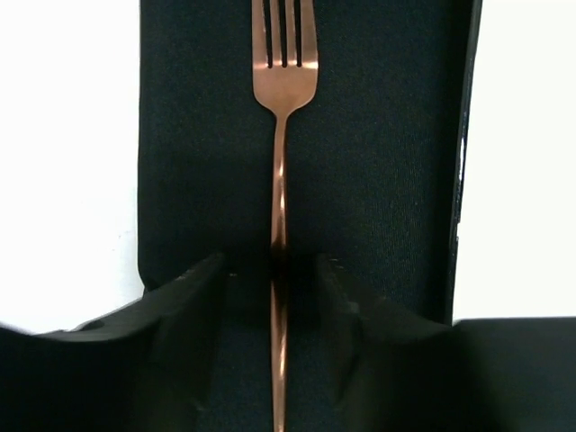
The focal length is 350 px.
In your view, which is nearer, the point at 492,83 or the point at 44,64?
the point at 492,83

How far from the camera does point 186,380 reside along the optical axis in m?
0.093

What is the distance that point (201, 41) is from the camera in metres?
0.137

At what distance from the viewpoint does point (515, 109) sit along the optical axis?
0.116 metres

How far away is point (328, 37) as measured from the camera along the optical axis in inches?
5.00

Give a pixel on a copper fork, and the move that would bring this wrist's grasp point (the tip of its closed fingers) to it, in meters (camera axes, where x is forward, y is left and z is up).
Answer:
[284,82], offset (-0.018, -0.004, 0.068)

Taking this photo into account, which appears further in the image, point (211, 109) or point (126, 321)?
point (211, 109)

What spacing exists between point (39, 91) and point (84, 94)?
2.5cm

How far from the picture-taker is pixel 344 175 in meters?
0.134

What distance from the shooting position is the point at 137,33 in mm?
155

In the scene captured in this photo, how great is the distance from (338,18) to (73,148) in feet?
0.448

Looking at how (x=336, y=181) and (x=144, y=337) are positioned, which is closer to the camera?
(x=144, y=337)

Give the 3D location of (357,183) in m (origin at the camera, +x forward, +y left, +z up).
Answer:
(0.133, -0.025, 0.014)

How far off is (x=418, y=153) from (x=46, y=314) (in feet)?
0.664

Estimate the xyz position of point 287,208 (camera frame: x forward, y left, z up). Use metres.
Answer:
(0.140, 0.001, 0.005)

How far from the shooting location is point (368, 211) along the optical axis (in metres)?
0.134

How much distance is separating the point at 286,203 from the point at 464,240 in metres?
0.067

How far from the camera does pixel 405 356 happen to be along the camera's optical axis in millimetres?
47
